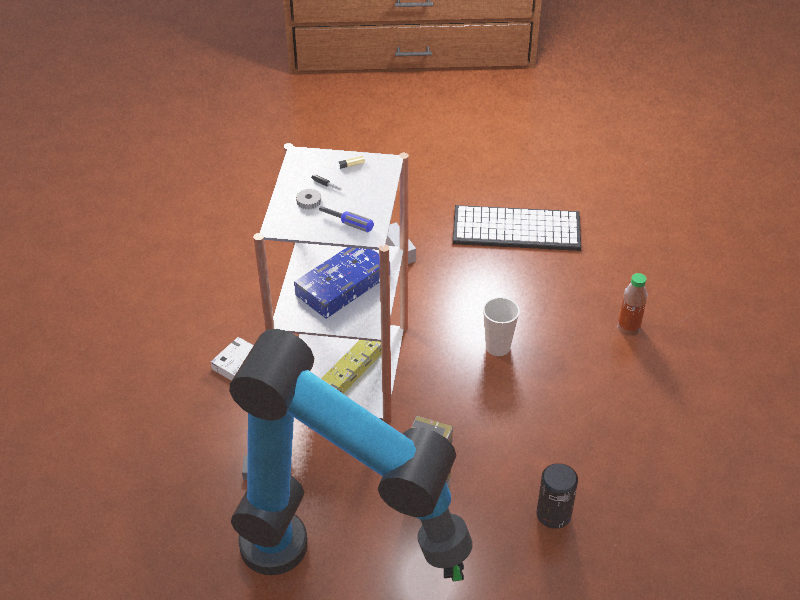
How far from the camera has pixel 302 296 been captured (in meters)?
2.184

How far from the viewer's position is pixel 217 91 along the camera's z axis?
3.105 meters

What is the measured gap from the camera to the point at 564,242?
264.4cm

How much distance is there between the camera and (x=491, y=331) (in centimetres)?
235.9

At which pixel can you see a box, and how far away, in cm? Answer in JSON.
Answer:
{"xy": [339, 280], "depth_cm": 217.9}

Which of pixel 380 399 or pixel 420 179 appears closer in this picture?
pixel 380 399

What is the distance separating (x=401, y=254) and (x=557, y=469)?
0.542 m

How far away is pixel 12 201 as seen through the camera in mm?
2780

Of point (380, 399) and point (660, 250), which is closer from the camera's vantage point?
point (380, 399)

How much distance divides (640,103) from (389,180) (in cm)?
122.5

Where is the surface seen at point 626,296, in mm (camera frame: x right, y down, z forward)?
(480, -7, 2392)

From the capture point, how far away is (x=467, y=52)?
10.231 ft

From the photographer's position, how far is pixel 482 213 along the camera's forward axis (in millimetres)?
2717

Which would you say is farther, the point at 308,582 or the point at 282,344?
the point at 308,582

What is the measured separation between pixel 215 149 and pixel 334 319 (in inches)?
37.12

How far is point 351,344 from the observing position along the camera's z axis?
7.982 ft

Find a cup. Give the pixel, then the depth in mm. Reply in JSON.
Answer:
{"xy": [499, 324], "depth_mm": 2331}

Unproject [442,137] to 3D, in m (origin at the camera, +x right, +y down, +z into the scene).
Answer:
(0.111, -0.425, 2.956)

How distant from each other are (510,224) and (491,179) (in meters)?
0.190
